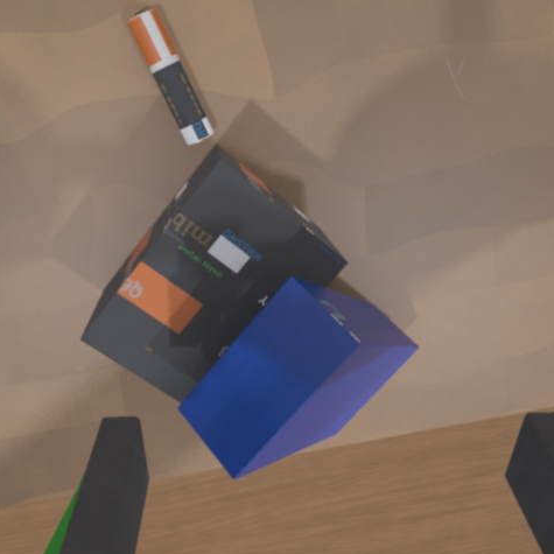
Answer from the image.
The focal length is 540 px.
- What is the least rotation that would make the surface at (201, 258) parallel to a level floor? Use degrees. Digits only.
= 0
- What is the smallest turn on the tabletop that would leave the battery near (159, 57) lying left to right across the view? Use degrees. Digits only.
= 66
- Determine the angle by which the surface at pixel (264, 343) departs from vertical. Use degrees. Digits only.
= 49
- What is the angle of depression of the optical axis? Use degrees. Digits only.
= 69
